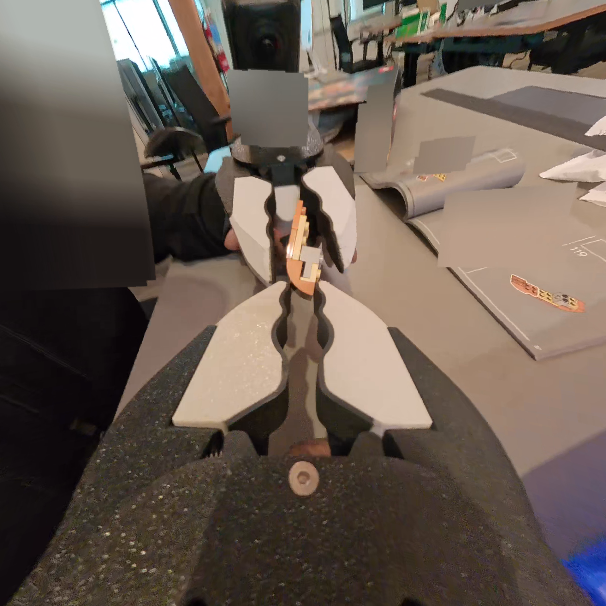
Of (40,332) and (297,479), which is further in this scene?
(40,332)

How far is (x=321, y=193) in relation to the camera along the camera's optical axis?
0.562 feet

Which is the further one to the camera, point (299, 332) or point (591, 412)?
point (299, 332)

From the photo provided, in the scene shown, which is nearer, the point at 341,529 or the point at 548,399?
the point at 341,529

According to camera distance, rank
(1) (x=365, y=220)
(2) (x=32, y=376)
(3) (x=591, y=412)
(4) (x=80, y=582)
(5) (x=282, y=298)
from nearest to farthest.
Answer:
(4) (x=80, y=582), (5) (x=282, y=298), (3) (x=591, y=412), (2) (x=32, y=376), (1) (x=365, y=220)

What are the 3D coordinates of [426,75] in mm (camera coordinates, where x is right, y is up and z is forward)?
(1959, 3610, 4030)

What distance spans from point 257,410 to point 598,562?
0.161 meters

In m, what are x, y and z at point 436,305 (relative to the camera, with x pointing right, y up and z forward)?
(0.113, -0.002, 0.215)

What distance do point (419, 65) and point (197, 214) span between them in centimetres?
597.6

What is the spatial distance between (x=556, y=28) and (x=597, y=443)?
265.8 cm

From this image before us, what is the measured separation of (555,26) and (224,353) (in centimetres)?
263.3

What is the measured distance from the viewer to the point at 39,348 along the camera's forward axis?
18.5cm

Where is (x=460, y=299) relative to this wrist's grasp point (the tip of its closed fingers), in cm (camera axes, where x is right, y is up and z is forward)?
(13.2, -0.7, 7.0)

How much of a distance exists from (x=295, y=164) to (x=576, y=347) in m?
0.229

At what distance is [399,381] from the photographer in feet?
0.245

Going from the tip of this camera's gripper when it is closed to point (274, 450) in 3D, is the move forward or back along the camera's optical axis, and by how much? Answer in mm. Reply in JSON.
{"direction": "forward", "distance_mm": 25}

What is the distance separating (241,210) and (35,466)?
0.212 m

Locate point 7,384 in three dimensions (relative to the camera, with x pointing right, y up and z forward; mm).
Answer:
(-186, -51, 160)

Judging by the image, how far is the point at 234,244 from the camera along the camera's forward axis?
0.663 ft

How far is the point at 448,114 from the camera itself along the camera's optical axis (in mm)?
498

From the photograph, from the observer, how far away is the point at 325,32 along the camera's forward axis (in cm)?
380.7

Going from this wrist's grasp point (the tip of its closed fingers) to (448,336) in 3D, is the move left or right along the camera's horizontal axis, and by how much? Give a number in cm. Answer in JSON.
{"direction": "right", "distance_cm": 11.1}

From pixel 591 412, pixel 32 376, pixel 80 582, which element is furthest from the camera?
pixel 32 376

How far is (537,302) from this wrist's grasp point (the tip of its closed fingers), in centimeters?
18.6

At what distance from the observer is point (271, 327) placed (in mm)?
94

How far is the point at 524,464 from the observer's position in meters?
0.136

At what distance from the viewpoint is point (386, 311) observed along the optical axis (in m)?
0.223
